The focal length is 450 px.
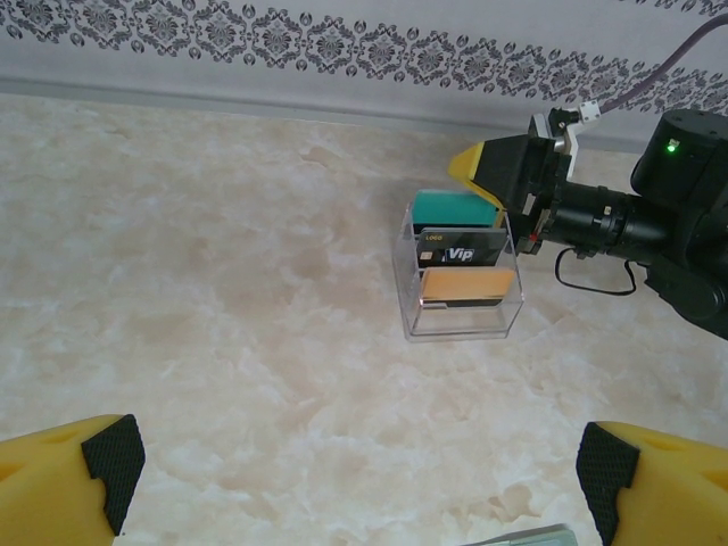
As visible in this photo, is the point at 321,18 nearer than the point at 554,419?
No

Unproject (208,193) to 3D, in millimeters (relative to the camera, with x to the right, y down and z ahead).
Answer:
(-153, -86, 463)

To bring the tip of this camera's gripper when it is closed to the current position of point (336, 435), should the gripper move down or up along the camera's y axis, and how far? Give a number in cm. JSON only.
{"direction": "down", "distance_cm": 9.7}

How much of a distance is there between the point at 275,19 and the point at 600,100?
436 mm

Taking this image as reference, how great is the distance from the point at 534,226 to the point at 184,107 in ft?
1.339

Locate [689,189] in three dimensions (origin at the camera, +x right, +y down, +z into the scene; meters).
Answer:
(0.251, -0.066, 0.332)

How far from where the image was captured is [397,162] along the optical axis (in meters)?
0.535

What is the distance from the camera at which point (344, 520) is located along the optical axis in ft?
1.119

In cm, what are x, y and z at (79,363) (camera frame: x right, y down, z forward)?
(-22.5, 7.0, 36.0)

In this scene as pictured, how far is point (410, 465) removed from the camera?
14.56 inches

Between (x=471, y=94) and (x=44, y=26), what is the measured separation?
19.20 inches

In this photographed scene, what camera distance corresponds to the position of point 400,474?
365 mm

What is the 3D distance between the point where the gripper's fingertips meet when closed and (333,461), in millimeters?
291

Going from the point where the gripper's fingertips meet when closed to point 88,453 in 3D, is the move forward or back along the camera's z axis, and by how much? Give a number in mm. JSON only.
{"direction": "back", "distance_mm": 17}

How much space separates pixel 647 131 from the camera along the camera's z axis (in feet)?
2.102

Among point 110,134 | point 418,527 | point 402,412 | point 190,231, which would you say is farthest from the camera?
point 110,134

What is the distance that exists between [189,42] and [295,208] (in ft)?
0.725

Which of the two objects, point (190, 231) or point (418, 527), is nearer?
point (418, 527)

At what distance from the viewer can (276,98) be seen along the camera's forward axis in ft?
1.823

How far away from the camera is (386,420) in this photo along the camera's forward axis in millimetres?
384

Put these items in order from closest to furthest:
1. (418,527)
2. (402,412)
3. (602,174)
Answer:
(418,527)
(402,412)
(602,174)

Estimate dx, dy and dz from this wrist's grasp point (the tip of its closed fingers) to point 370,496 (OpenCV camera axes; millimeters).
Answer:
(10, 140, 259)

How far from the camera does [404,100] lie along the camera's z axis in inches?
22.73

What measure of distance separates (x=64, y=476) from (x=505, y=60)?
23.48 inches

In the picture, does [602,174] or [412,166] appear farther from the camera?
[602,174]

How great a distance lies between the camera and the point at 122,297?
393mm

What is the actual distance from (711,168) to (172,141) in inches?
19.36
